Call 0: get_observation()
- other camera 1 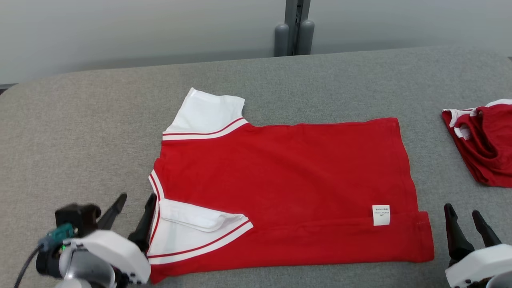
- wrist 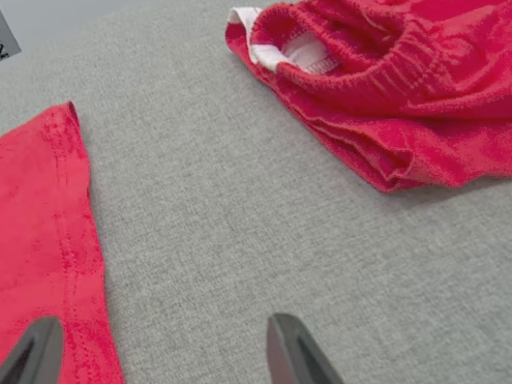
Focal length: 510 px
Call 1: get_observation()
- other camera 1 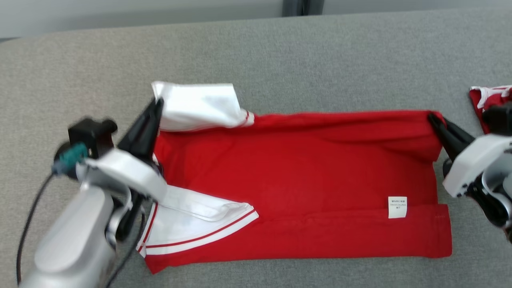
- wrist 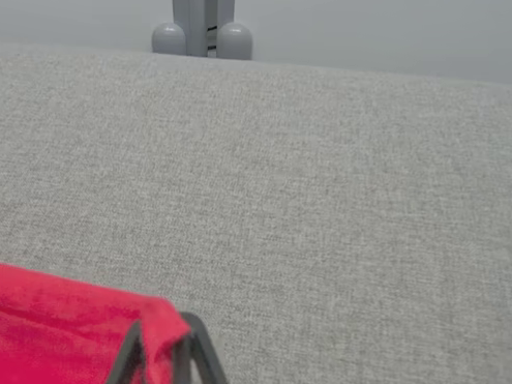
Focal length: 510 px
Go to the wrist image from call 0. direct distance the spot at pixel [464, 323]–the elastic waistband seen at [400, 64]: 86 mm
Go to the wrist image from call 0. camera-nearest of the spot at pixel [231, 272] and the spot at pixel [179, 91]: the spot at pixel [231, 272]
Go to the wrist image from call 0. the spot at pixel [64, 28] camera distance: 628 mm
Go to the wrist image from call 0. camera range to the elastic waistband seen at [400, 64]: 186 mm
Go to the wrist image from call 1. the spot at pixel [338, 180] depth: 233 mm
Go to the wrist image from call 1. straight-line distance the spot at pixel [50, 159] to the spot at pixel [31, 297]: 89 mm
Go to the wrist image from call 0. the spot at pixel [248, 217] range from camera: 204 mm
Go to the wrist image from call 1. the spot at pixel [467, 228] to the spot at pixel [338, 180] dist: 53 mm
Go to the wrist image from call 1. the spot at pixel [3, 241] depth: 186 mm
